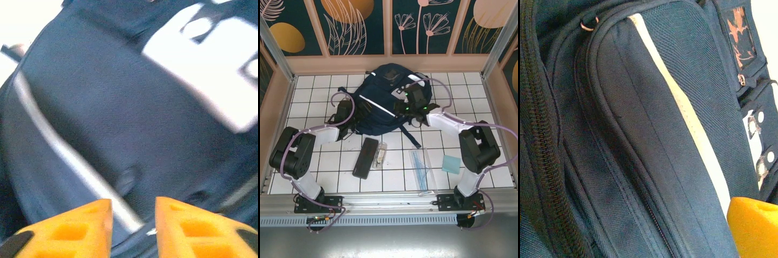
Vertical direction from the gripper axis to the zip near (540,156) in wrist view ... Up
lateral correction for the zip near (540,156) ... Left 3 cm
